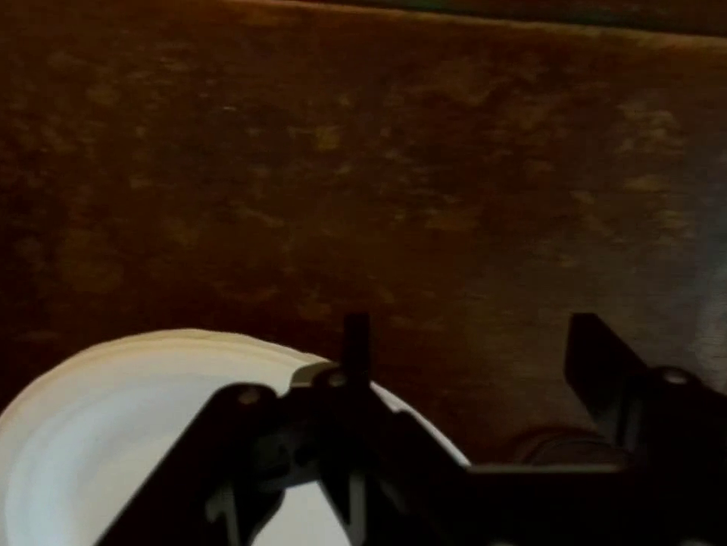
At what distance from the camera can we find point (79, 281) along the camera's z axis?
27.5cm

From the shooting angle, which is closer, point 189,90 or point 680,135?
point 680,135

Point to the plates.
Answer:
(88, 432)

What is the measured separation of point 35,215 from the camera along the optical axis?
26.8cm

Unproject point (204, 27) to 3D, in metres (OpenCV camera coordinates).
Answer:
(-0.065, -0.101, 0.231)

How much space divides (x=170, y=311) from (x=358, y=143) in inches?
4.86

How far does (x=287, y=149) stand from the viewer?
0.240 metres

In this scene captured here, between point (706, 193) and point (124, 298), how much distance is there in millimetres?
262

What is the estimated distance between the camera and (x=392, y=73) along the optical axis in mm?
224

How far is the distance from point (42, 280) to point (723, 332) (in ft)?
1.037

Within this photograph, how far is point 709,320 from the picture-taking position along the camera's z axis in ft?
0.764

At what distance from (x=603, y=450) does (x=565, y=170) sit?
0.132 m

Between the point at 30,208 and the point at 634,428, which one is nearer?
the point at 634,428

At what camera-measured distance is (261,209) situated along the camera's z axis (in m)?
0.249

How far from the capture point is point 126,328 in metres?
0.279

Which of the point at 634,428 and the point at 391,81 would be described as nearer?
the point at 634,428

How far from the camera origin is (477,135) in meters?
0.226

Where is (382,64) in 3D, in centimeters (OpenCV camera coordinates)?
(0.7, -8.4, 22.3)
